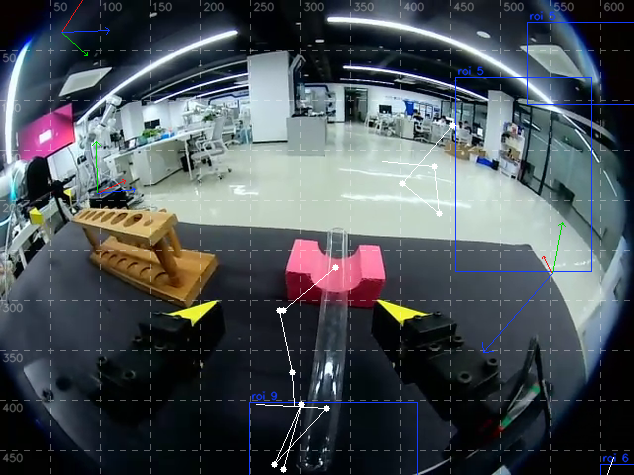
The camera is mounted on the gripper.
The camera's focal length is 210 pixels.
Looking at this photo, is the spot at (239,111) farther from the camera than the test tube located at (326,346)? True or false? true
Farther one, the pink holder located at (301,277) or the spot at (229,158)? the spot at (229,158)
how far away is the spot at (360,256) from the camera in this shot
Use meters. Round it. Estimated at 0.17 meters.
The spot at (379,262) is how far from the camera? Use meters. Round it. It's 0.16 meters away.
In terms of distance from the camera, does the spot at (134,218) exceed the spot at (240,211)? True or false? false
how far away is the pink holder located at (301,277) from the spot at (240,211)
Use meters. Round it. My estimate is 1.99 meters.
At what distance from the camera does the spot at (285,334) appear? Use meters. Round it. Depth: 0.15 meters.
